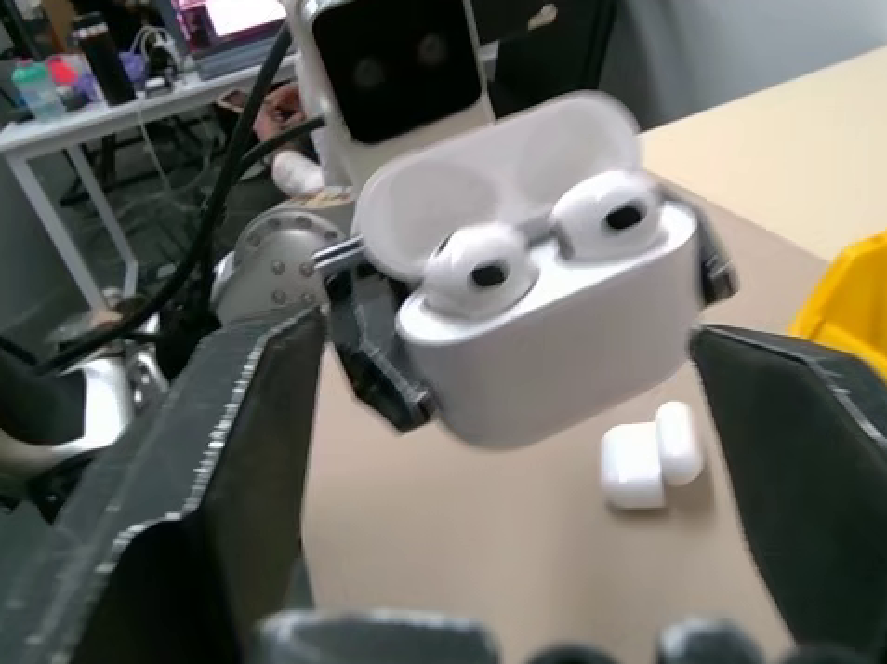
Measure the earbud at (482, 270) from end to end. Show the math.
Physical size ≈ 1.8 cm
Opposite edges: (426, 270), (536, 270)
Size in pixels = 536 − 426 = 110 px
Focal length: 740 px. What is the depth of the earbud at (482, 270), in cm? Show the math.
Depth = focal length × physical size ÷ size in pixels = 740 × 1.8 ÷ 110 = 12.1 cm
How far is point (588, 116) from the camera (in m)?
0.13
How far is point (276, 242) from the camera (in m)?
0.29
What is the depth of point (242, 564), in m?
0.07
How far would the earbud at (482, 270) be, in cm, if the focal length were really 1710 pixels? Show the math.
Depth = focal length × physical size ÷ size in pixels = 1710 × 1.8 ÷ 110 = 28.0 cm
